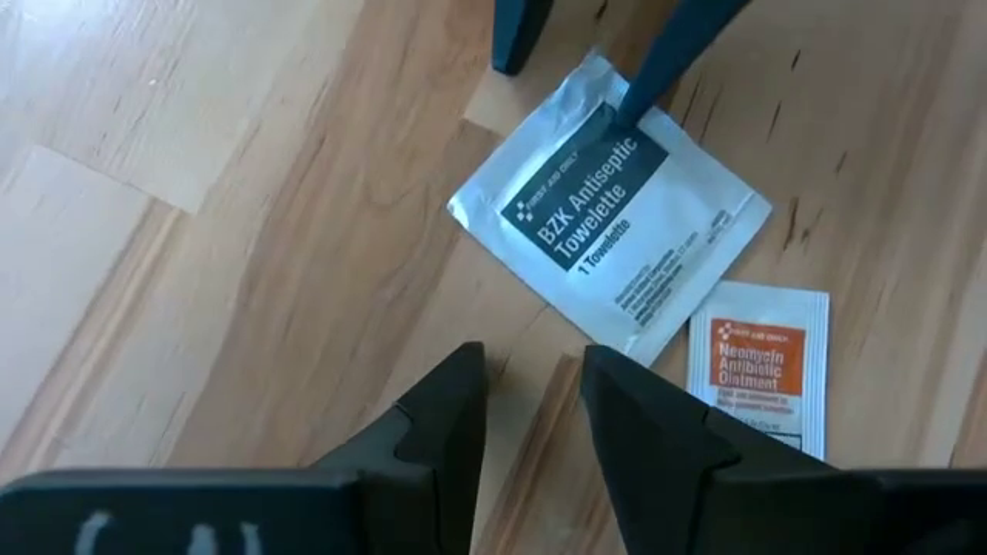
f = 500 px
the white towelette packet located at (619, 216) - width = 5.6 cm
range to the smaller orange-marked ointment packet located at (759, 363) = 10.7 cm
